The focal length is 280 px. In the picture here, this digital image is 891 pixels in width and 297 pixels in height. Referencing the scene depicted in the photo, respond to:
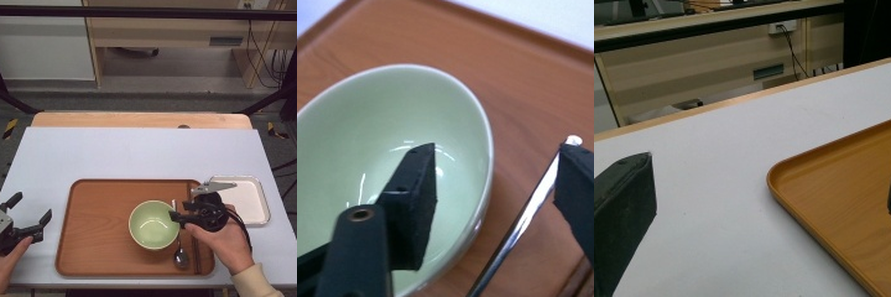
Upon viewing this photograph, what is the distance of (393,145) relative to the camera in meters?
0.190

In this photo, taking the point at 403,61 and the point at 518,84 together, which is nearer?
the point at 518,84

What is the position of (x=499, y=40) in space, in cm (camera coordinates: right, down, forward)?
(4.6, -9.2, 23.3)

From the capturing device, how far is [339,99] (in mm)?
165

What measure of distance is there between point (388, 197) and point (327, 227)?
0.118 meters

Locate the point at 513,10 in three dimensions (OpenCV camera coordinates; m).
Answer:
(0.063, -0.127, 0.251)

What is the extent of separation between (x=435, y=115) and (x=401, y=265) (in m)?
0.105

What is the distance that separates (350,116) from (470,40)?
13.0 cm

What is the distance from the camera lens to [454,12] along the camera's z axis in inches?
10.34

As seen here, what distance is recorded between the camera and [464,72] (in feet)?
0.746

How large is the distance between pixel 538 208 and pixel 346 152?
122 mm

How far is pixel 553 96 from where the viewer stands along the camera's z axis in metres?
0.191

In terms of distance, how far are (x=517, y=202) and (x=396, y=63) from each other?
0.168m

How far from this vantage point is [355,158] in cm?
18.6

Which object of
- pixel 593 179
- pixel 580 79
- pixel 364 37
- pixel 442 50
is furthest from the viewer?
pixel 364 37

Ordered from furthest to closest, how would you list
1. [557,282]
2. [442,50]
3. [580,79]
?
[442,50] → [580,79] → [557,282]

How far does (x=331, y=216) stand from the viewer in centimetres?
17.5

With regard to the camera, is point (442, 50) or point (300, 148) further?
point (442, 50)

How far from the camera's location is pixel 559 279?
0.458 ft

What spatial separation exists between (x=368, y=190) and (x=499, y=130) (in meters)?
0.097

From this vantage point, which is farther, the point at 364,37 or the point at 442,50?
the point at 364,37

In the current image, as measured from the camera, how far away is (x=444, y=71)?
9.24 inches

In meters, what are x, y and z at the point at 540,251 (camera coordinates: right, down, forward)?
(0.052, 0.056, 0.149)
